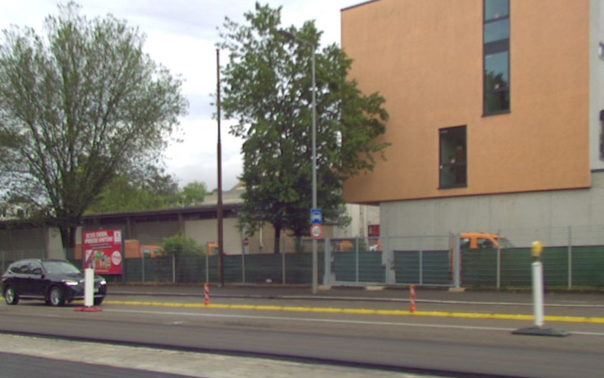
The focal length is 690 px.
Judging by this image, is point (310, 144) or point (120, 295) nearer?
point (310, 144)

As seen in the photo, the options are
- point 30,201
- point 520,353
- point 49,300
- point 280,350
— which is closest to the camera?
point 520,353

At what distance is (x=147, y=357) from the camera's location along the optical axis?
11.1m

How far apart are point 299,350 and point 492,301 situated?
15.8 metres

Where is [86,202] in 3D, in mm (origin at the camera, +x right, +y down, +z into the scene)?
(-13918, 764, 43159)

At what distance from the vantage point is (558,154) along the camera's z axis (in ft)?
101

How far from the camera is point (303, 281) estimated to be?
3170cm

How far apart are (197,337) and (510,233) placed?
72.5 ft

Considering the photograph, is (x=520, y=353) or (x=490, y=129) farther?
(x=490, y=129)

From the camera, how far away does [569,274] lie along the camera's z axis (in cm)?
2525

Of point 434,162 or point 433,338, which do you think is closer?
point 433,338

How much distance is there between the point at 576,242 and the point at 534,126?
5196 millimetres

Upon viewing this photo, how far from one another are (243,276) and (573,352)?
2481 cm

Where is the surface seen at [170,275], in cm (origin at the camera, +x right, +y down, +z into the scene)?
(-719, 456, 3679)

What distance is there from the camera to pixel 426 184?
34401 millimetres

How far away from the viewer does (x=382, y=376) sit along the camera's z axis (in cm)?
895

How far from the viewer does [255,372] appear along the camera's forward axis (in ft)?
31.2

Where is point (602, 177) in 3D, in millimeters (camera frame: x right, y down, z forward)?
(12216, -361, 29918)

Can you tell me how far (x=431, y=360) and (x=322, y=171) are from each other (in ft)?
73.3

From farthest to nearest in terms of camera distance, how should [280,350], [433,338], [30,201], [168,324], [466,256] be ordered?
[30,201], [466,256], [168,324], [433,338], [280,350]

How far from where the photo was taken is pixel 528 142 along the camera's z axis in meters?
31.7

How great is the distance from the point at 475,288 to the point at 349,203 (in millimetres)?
11050

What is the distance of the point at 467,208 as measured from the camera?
33216 millimetres
